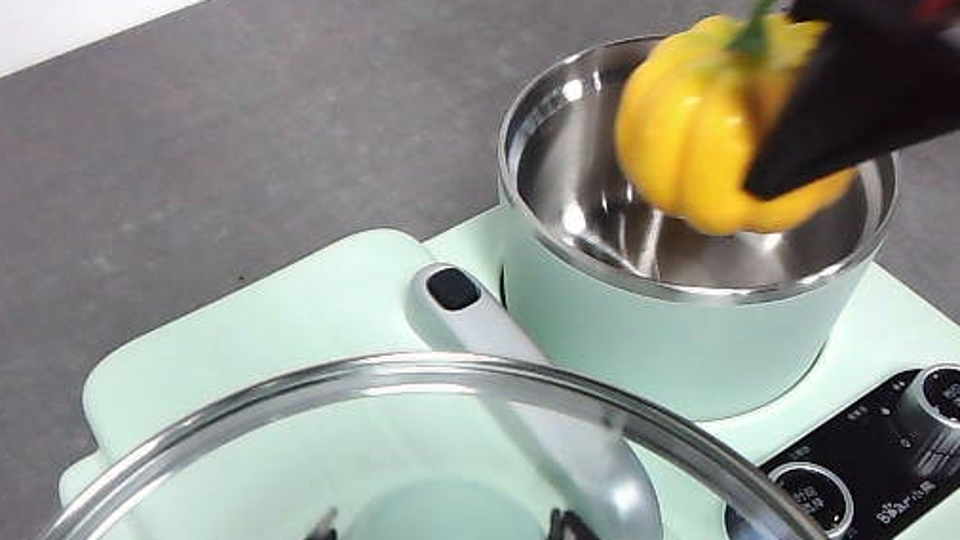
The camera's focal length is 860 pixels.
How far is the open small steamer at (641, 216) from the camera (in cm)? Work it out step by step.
Physical span: about 15.2 cm
Edges: (498, 144), (837, 316)
Span in the image = sqrt((837 - 498)^2 + (316 - 144)^2) = 380 px
Depth = focal length * physical span / span in the image = 860 * 15.2 / 380 = 34.4 cm
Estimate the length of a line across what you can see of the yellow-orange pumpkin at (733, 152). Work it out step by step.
Physical span: about 8.2 cm
Edges: (705, 19), (750, 231)
Span in the image = sqrt((750 - 705)^2 + (231 - 19)^2) = 217 px
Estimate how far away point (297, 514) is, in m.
0.176
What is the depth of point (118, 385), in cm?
36.1
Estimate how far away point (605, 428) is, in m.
0.184
